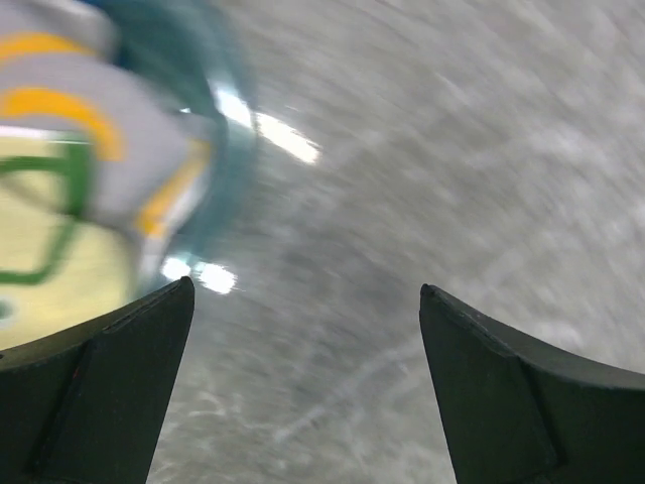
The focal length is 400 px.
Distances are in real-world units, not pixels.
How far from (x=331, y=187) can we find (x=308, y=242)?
0.041 metres

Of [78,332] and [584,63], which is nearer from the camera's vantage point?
[78,332]

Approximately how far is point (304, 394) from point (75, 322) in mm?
161

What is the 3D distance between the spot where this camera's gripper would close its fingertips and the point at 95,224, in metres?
0.127

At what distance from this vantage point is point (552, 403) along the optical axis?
0.064 m

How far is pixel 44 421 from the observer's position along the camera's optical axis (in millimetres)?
71

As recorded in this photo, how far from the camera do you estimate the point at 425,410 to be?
30.4 cm

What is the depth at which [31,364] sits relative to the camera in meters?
0.071

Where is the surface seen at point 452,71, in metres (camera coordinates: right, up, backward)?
(0.089, 0.117, -0.265)

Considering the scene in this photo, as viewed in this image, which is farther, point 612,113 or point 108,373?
point 612,113

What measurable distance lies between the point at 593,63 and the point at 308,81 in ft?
0.661

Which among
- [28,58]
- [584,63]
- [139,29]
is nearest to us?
[28,58]

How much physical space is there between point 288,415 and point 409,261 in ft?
0.477

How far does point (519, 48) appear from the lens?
10.54 inches

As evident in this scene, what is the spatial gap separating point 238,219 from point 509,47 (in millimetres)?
219

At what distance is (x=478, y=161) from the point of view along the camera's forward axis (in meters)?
0.277

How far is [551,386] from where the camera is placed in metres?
0.064

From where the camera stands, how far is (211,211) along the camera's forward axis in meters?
0.263

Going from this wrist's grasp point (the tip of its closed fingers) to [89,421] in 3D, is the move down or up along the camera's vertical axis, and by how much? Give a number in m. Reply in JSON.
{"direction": "down", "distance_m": 0.021}

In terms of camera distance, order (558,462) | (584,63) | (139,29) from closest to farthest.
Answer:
(558,462) < (139,29) < (584,63)

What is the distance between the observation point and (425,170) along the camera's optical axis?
274 mm

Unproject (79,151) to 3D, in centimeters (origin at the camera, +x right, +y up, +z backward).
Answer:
(-12.0, 4.6, -19.4)

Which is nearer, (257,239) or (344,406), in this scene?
(257,239)

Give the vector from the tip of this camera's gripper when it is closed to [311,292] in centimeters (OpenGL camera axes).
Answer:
(-0.1, -1.6, -13.0)

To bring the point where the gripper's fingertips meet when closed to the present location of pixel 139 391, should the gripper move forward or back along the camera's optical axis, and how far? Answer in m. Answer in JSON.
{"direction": "back", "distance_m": 0.043}

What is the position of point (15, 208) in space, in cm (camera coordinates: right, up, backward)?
(-14.3, 1.7, -18.2)

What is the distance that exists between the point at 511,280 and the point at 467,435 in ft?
0.726
